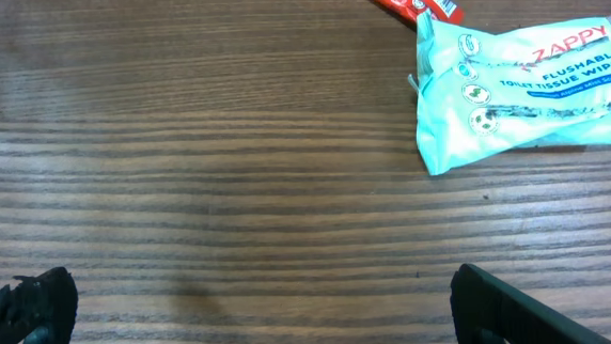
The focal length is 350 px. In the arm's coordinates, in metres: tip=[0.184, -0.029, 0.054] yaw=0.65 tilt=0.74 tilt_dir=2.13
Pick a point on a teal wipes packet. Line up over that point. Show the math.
Teal wipes packet: at (514, 88)
Spot straight below the gripper: (256, 276)
Error right in the image: about 0.127 m
Error up in the image: about 0.092 m
Image right, in the arm's axes = (cos(yaw), sin(yaw)) = (cos(0.65), sin(0.65)) = (0.796, 0.605)
Image up, in the arm's axes = (-sin(yaw), cos(yaw)) = (-0.605, 0.796)
Move = error right * image right + error up * image up = 0.127 * (0.796, 0.605) + 0.092 * (-0.605, 0.796) = (0.045, 0.150) m
Goal = tip + move = (0.184, -0.029) + (0.045, 0.150) = (0.229, 0.121) m
Distance to move = sqrt(0.045^2 + 0.150^2) = 0.157 m
Lined up before moving (within 0.02 m)? 0.157 >= 0.02, so no
